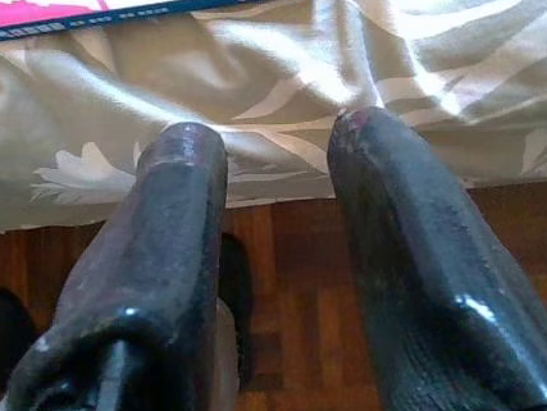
Estimate the real-world distance between the point at (285, 359) and the point at (390, 80).
A) 513 millimeters
B) 255 millimeters
Answer: A)
Guess how far the point at (445, 232) is from the lens.
A) 32 millimeters
B) 120 millimeters
C) 17 millimeters
D) 62 millimeters
Answer: D)
Depth-wise, which is further back, the point at (390, 80) or the point at (504, 140)?
A) the point at (390, 80)
B) the point at (504, 140)
Answer: B)
Judging from the image, how far is the point at (94, 174) from the point at (445, 232)?
A) 917 millimeters
B) 273 millimeters
C) 500 millimeters
Answer: B)
does the point at (424, 214) sit closer to the lens than the point at (285, 359) does
A) Yes
B) No
Answer: A)
How far from the point at (424, 214) is the point at (296, 104)?
A) 219 millimeters
B) 952 millimeters
C) 456 millimeters
Answer: A)
